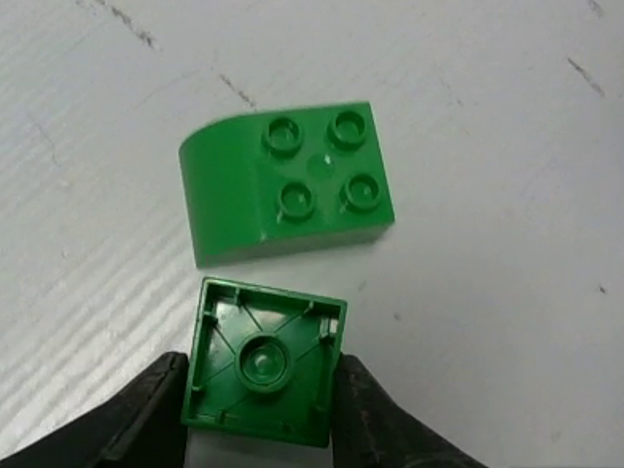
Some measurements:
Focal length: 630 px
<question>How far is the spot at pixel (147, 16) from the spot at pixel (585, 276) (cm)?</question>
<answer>My estimate is 14.0 centimetres.</answer>
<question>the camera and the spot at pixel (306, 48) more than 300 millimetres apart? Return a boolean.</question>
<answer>false</answer>
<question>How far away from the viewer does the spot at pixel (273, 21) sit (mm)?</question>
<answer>Looks like 181 millimetres.</answer>
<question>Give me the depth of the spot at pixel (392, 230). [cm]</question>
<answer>I'd say 17.0 centimetres.</answer>
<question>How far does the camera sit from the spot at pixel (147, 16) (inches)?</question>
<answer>Close to 6.9 inches.</answer>
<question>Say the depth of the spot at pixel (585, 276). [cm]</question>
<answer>It's roughly 17.6 centimetres from the lens.</answer>
